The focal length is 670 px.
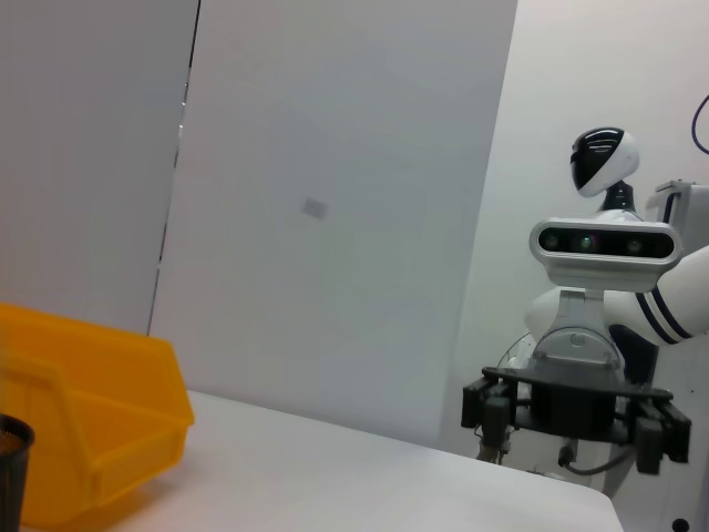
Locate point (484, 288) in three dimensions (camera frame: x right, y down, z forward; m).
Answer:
(0.499, 0.071, 2.452)

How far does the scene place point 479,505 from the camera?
2.137ft

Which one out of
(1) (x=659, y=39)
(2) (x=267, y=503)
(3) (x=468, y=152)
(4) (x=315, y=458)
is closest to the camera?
(2) (x=267, y=503)

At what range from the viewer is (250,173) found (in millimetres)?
867

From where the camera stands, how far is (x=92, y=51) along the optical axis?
69.4 centimetres

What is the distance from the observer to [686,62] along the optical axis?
2.265 metres

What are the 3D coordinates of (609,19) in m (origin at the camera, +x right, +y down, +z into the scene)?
(0.891, -0.848, 2.312)

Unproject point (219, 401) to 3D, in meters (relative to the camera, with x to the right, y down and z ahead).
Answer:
(-0.162, 0.169, 0.861)

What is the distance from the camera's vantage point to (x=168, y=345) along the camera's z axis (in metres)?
0.576

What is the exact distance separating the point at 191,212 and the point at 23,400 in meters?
0.462

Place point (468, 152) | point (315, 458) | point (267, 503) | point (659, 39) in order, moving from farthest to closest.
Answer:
point (659, 39) → point (468, 152) → point (315, 458) → point (267, 503)

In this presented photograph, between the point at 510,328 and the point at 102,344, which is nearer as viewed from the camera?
the point at 102,344

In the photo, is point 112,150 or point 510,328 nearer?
point 112,150

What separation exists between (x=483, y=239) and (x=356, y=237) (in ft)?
5.504

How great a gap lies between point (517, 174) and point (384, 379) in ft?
5.679

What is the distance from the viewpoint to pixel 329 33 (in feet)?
2.743

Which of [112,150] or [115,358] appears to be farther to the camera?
[112,150]

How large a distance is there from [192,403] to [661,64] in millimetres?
2093

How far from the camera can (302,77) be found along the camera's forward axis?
84.6 cm

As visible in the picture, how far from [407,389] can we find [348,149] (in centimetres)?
30.7

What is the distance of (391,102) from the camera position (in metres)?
0.824

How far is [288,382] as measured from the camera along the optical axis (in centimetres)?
86.8

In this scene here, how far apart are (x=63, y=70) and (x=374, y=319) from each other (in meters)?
0.440
